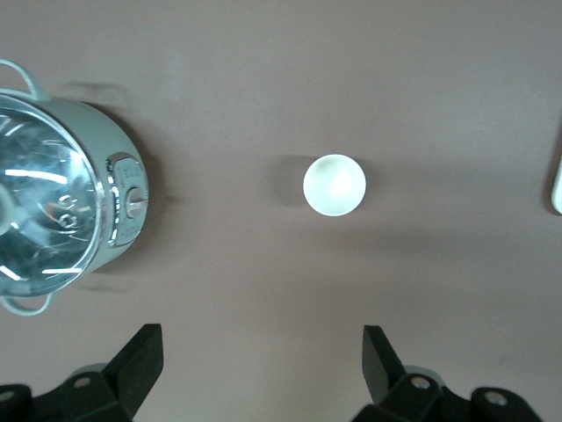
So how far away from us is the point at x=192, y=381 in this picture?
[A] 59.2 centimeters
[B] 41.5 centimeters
A
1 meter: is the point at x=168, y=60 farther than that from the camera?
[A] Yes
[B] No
B
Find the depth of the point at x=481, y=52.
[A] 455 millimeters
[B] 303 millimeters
A
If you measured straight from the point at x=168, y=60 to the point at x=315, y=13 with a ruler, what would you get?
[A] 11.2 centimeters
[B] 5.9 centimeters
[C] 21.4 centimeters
C
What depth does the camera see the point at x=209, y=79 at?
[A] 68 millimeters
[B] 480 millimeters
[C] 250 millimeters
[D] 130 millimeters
B
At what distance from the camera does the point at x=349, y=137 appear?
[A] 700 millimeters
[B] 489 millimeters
B
